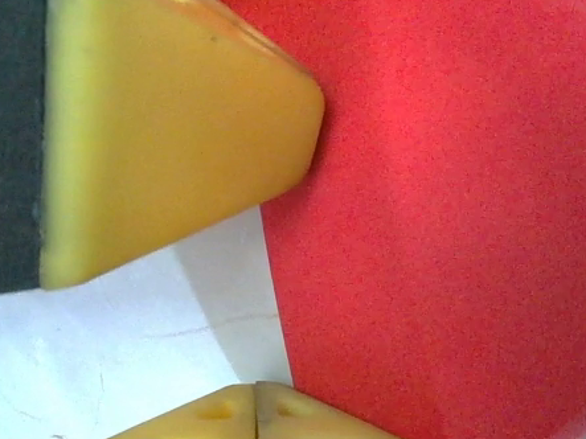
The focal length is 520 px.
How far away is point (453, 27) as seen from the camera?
0.07 m

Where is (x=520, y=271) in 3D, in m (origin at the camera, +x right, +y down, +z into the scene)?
(0.028, 0.006, 0.066)

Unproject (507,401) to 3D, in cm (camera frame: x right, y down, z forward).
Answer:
(2.8, 2.4, 6.9)

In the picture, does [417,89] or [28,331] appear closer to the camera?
[417,89]

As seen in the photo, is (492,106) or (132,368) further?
(132,368)

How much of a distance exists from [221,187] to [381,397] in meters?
0.04

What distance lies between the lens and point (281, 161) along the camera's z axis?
0.07m

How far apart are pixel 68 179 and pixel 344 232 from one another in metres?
0.04

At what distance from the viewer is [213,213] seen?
0.213 ft

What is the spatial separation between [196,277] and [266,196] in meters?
0.04

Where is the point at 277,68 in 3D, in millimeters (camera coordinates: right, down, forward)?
(-2, -18, 64)

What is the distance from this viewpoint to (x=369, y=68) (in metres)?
0.07

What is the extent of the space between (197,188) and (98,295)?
0.248 feet

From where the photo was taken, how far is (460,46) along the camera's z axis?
0.215ft

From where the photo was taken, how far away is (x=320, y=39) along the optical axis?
77 mm

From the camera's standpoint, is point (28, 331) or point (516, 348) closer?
point (516, 348)

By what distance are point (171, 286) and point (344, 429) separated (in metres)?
0.05

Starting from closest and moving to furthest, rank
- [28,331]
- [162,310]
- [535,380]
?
1. [535,380]
2. [162,310]
3. [28,331]

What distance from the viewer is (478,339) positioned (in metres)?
0.07

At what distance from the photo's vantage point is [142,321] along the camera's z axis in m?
0.12

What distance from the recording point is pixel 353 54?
0.243 feet

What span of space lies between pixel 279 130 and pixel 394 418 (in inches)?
1.82

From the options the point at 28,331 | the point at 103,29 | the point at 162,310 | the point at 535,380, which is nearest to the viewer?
the point at 103,29
